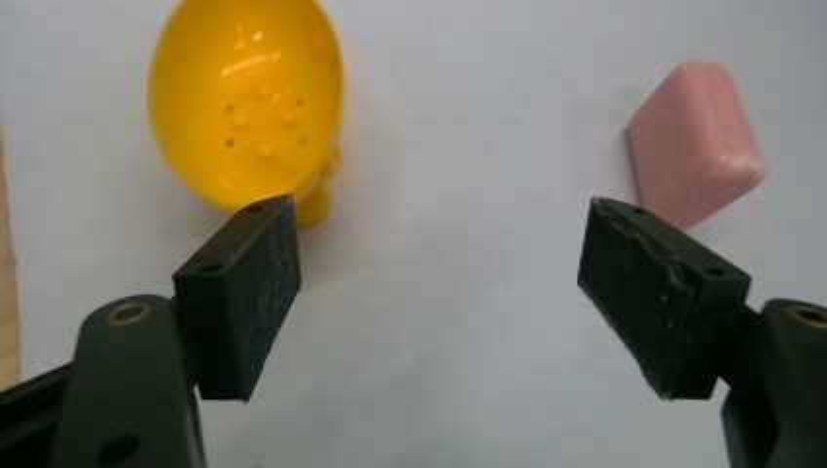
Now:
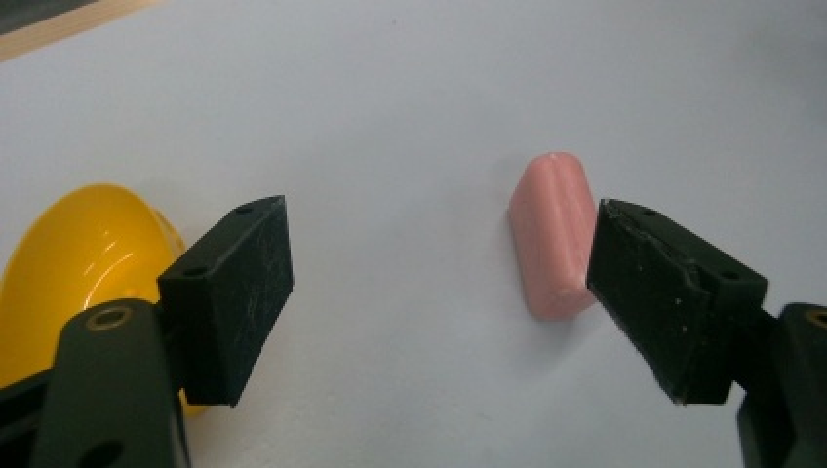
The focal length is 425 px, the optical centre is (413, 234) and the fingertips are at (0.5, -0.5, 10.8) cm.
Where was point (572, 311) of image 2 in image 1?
[714, 202]
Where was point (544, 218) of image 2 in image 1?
[691, 112]
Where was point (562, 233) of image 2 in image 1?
[713, 124]
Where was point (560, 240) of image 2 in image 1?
[711, 129]
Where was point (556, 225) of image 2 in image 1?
[706, 117]
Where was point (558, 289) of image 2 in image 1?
[703, 172]
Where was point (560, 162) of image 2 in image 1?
[709, 68]
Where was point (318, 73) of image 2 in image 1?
out of view
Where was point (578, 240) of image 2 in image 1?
[731, 132]
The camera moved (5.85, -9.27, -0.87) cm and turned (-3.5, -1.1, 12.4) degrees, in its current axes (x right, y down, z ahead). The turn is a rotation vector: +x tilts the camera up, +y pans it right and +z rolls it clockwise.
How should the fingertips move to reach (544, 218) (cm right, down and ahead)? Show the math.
Match in image 1: (691, 112)
Lens distortion: small
Corrected for the turn = (691, 112) rotated by (3.5, 1.1, -12.4) degrees = (673, 21)
Parallax in y = 21 − 218 = -197 px
Pixels from centre = 21 − 234 = -213 px
Depth = (focal length × move down − pixels from centre × move ahead) / parallax = (425 × (-9.27) − (-213) × (-0.87)) / (-197) = (-3939.75 − 185.31) / (-197) = -4125.06 / (-197) = 20.9 cm
Right of the camera = (x − centre x) × depth / focal length = (544 − 413) × 20.9 / 425 = 6.4 cm
Down from the camera = (y − centre y) × depth / focal length = (218 − 234) × 20.9 / 425 = -0.8 cm
From the fingertips = (right, down, depth) − fingertips = (6.4, -0.8, 20.9) − (0.5, -0.5, 10.8) = (5.9, -0.3, 10.1) cm
Would the fingertips close on that exact spot? no
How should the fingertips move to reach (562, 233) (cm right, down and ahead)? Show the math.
Match in image 1: (713, 124)
Lens distortion: small
Corrected for the turn = (713, 124) rotated by (3.5, 1.1, -12.4) degrees = (698, 29)
Parallax in y = 29 − 233 = -204 px
Pixels from centre = 29 − 234 = -205 px
Depth = (focal length × move down − pixels from centre × move ahead) / parallax = (425 × (-9.27) − (-205) × (-0.87)) / (-204) = (-3939.75 − 178.35) / (-204) = -4118.1 / (-204) = 20.2 cm
Right of the camera = (x − centre x) × depth / focal length = (562 − 413) × 20.2 / 425 = 7.1 cm
Down from the camera = (y − centre y) × depth / focal length = (233 − 234) × 20.2 / 425 = 0.0 cm
From the fingertips = (right, down, depth) − fingertips = (7.1, 0.0, 20.2) − (0.5, -0.5, 10.8) = (6.6, 0.5, 9.4) cm
Would the fingertips close on that exact spot? no
